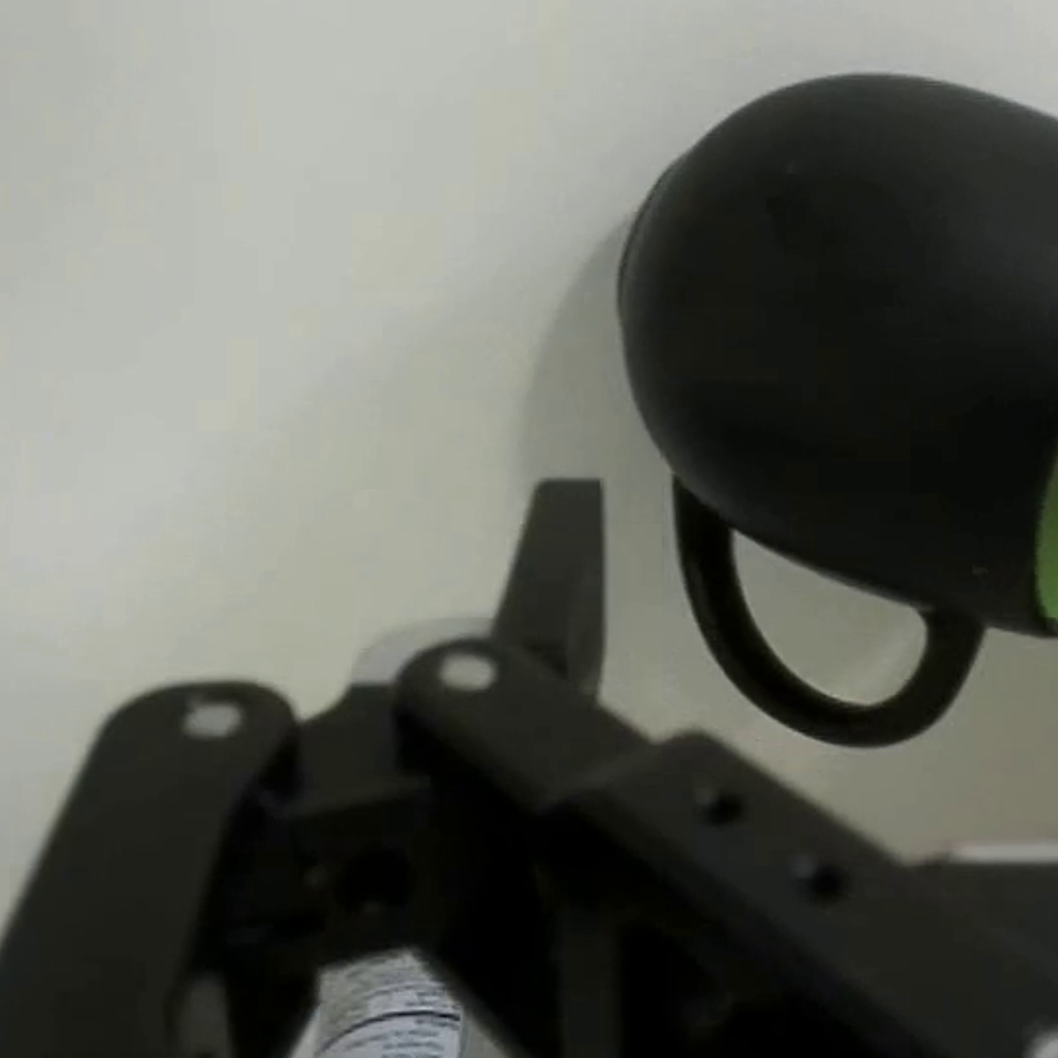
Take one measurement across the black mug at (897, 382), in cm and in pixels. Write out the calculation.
True size ~ 13.5 cm
Edges: (753, 700), (1023, 106)
Size in pixels = sqrt((1023 - 753)**2 + (700 - 106)**2) = 652 px
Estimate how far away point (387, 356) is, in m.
0.356
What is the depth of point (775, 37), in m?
0.325
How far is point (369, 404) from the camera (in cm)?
36.2
